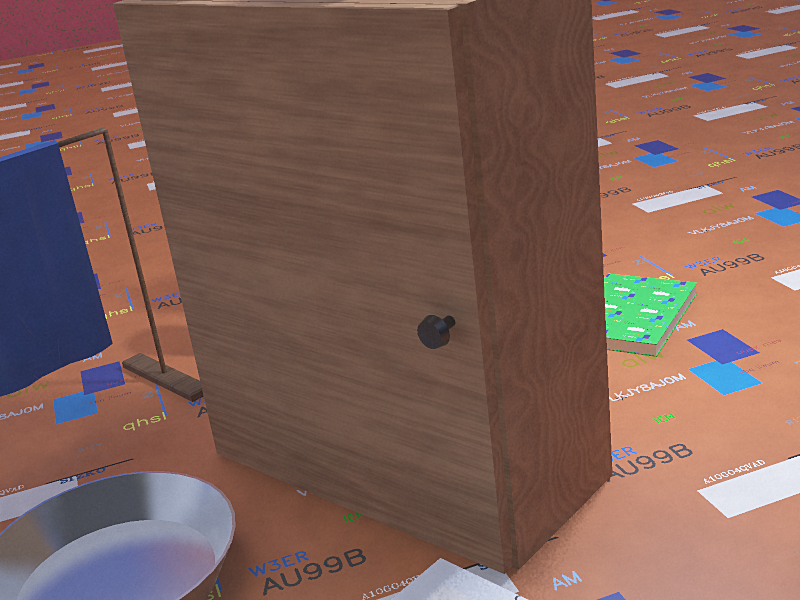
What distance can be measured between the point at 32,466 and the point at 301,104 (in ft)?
1.954

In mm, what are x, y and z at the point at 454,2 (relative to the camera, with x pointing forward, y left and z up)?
(745, -39, 211)

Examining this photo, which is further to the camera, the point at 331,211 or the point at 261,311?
the point at 261,311

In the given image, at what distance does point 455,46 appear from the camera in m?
0.741

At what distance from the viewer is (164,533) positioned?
1.048m

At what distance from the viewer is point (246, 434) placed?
3.664 feet

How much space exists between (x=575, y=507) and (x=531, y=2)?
1.560ft

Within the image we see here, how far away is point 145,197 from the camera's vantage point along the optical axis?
2.066 metres

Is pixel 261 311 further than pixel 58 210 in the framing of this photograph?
No

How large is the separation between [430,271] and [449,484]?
0.208 m

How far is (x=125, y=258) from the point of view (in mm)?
1773

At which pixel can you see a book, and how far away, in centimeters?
(643,311), 132.8 centimeters

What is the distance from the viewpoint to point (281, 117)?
881 millimetres

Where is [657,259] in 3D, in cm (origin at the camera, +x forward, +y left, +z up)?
(150.7, -36.8, 5.8)

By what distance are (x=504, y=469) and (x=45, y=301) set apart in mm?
596

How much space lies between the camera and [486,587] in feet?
2.768

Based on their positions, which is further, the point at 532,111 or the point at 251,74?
the point at 251,74

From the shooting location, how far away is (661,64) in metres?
2.520
